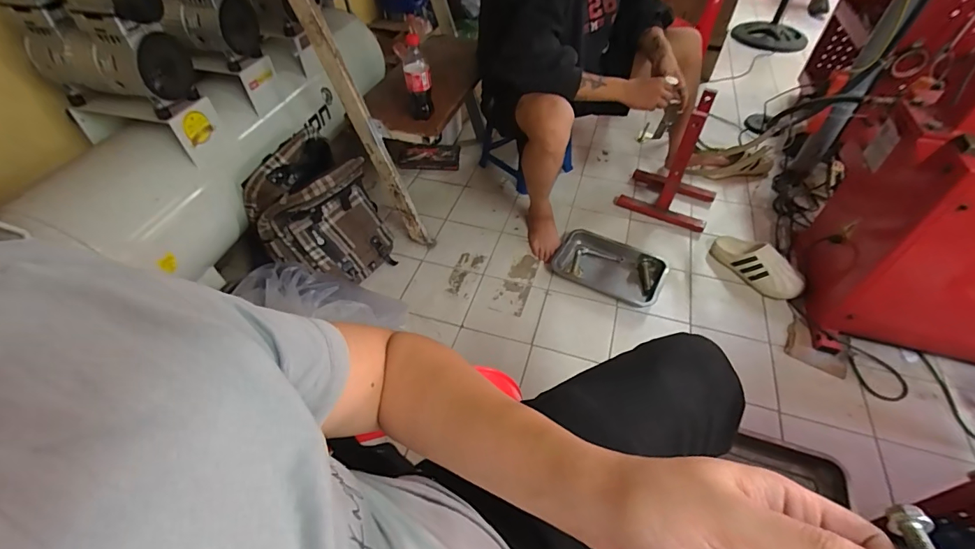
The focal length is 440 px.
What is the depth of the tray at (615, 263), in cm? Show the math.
Edge pixels: (557, 247), (660, 289)
True size ≈ 33.5 cm
Size in the image = √((660 − 557)² + (289 − 247)²) = 111 px
Distance from the camera = focal length × true size / size in the image = 440 × 33.5 / 111 = 132.8 cm
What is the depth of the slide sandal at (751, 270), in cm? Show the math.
Edge pixels: (717, 237), (796, 297)
True size ≈ 28.9 cm
Size in the image = √((796 − 717)² + (297 − 237)²) = 99 px
Distance from the camera = focal length × true size / size in the image = 440 × 28.9 / 99 = 128.4 cm
